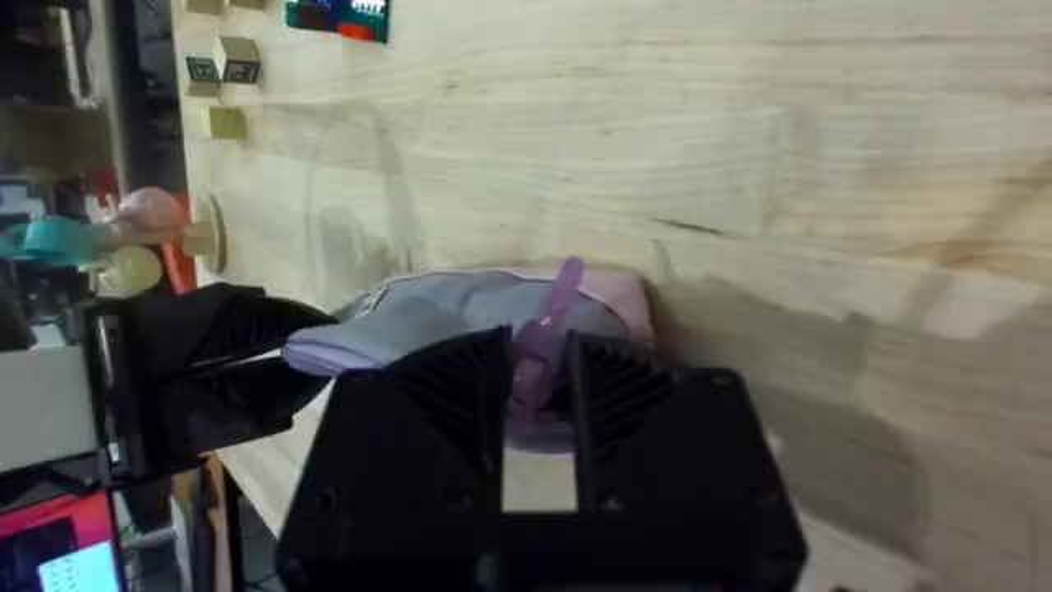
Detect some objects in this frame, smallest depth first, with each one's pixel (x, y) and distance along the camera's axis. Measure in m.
small wooden cube: [237, 60]; 0.542 m
small wooden cube: [222, 122]; 0.603 m
small wooden cube: [204, 78]; 0.637 m
pink ball: [147, 208]; 0.717 m
wooden peg toy: [204, 237]; 0.729 m

